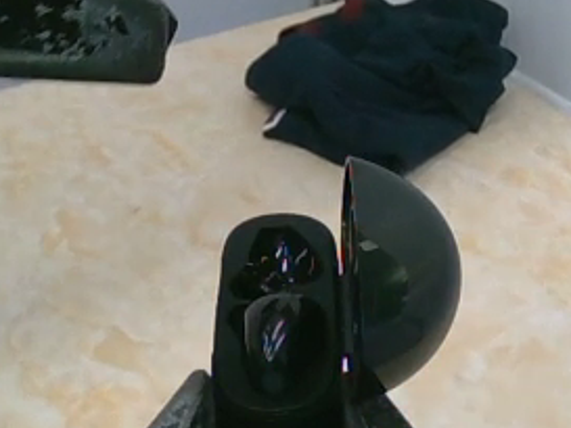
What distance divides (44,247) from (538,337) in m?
0.33

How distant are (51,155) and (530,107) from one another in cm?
41.3

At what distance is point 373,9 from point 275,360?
0.65 metres

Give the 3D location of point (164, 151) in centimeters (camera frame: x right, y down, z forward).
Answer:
(-9.4, -4.8, 65.2)

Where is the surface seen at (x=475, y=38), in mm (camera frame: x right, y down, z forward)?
(159, -146, 691)

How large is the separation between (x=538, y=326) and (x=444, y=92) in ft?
0.76

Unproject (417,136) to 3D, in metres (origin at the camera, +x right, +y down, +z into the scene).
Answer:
(0.103, -0.059, 0.642)

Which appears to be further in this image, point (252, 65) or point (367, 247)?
point (252, 65)

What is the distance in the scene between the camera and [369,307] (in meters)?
0.12

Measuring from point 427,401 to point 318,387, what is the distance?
35.6cm

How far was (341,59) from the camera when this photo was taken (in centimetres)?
67.6

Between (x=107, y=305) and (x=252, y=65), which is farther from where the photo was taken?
(x=252, y=65)

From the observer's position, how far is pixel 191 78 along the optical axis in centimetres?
74.6

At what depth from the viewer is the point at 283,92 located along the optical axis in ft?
2.22

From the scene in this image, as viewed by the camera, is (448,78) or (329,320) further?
(448,78)

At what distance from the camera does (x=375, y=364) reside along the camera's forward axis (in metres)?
0.12

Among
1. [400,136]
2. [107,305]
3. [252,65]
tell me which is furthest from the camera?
[252,65]

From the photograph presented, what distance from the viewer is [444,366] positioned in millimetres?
484

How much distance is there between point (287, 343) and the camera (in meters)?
0.12

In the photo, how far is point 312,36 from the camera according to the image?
0.72 m

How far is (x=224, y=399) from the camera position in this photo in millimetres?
126

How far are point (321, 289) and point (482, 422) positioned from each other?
0.35 metres

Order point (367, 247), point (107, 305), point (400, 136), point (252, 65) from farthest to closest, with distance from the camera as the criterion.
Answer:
1. point (252, 65)
2. point (400, 136)
3. point (107, 305)
4. point (367, 247)
